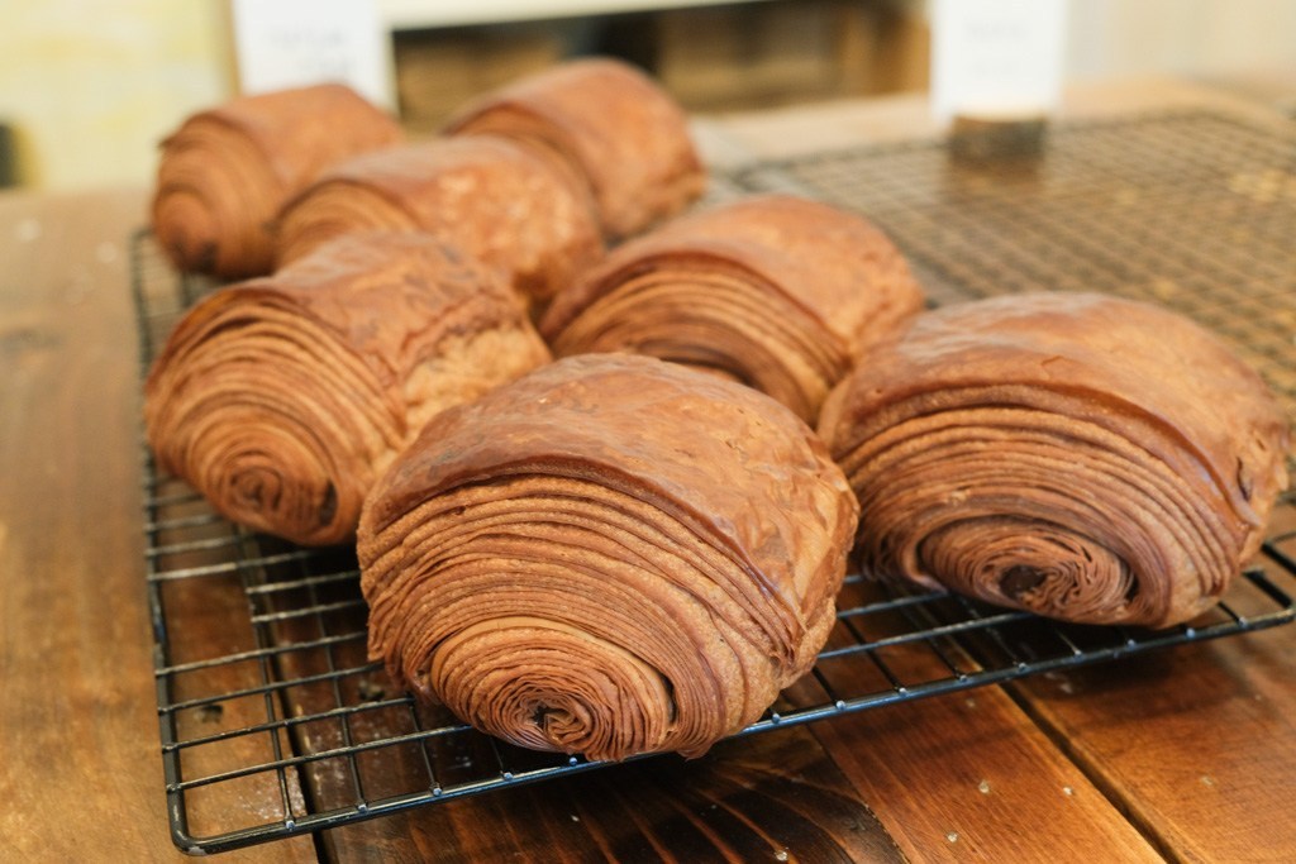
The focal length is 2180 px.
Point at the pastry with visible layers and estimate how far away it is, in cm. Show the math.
Pixel: (608, 557)
Edges: (363, 585), (853, 530)
Span in pixels = √((853 − 363)² + (585 − 530)²) = 493 px
Actual span ≈ 9.5 cm
Depth = focal length × actual span ÷ span in pixels = 2180 × 9.5 ÷ 493 = 42.0 cm
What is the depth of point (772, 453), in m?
0.437
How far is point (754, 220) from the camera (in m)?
0.541
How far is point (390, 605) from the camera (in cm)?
44.1
